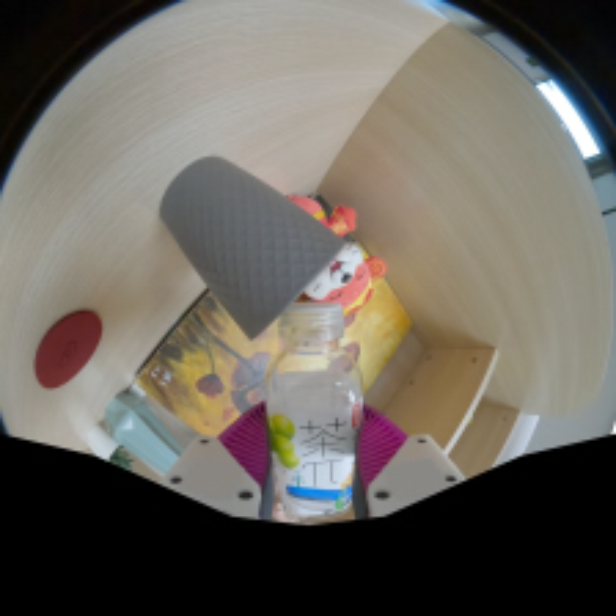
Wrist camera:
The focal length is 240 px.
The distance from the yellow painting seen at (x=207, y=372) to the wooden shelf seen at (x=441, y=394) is 48 cm.
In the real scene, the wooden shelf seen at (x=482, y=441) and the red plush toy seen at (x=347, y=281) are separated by 67 cm, point to point.
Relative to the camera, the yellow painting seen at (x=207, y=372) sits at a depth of 37 cm.
